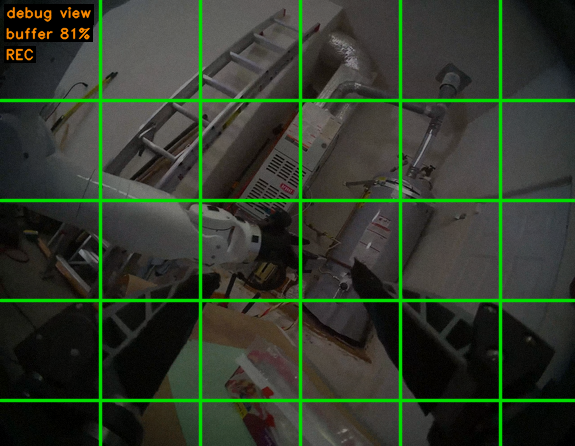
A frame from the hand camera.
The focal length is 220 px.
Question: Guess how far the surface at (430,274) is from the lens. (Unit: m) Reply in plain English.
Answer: It's about 1.56 m away.

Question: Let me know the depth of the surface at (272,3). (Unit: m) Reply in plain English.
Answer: I'd say 1.74 m.

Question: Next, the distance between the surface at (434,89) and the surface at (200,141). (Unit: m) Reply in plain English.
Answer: Best guess: 2.45 m.

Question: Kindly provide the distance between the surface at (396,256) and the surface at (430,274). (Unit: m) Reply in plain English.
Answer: Looks like 0.29 m.

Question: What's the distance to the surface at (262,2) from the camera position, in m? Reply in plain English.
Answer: I'd say 1.74 m.

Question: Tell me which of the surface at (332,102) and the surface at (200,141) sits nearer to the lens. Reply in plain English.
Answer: The surface at (200,141), I think.

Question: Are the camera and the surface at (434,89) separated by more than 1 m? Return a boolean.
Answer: true

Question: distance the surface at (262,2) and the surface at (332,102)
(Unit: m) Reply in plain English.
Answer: It's about 1.25 m.

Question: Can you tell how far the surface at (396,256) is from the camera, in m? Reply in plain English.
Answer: Around 1.74 m.

